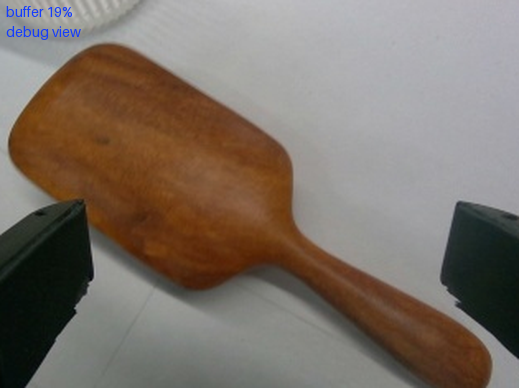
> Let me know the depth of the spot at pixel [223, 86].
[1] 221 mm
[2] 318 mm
1
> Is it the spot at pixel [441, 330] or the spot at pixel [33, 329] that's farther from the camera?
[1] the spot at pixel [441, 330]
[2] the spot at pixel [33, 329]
1
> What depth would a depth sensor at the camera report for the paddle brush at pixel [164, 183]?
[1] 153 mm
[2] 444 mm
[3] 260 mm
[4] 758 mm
1
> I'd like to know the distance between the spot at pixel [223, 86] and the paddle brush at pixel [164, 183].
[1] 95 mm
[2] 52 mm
1
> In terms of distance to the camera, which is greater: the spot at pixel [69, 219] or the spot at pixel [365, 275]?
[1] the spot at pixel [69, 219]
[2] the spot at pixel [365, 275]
2
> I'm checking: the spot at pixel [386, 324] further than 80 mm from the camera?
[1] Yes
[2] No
1
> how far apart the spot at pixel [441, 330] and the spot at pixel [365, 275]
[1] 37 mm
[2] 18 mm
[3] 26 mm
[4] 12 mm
1
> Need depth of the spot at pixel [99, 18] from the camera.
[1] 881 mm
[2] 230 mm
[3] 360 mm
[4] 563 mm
2
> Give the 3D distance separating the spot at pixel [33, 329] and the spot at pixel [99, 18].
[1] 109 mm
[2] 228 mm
2
